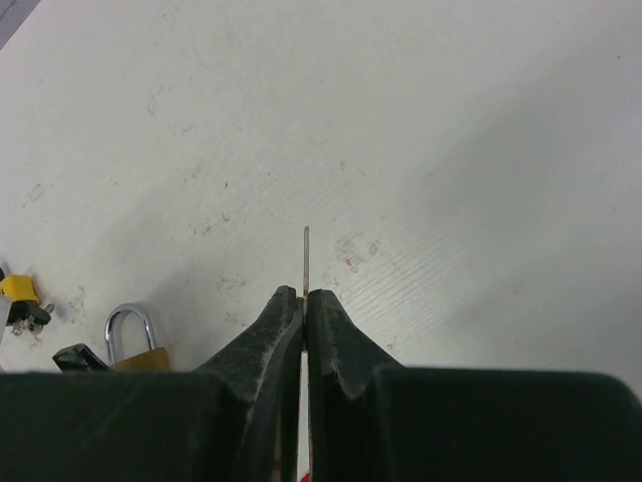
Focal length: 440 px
In this picture, how far from the camera is the spot at [626, 159] in m?
=> 0.267 m
In this picture, how far from the camera is the spot at [33, 404] in m?
=> 0.032 m
In this picture, how far from the camera is the spot at [499, 238] in m?
=> 0.289 m
In this picture, how far from the camera is the spot at [559, 79] in m?
=> 0.285 m
In this picture, how far from the camera is the spot at [491, 141] in m?
=> 0.298 m
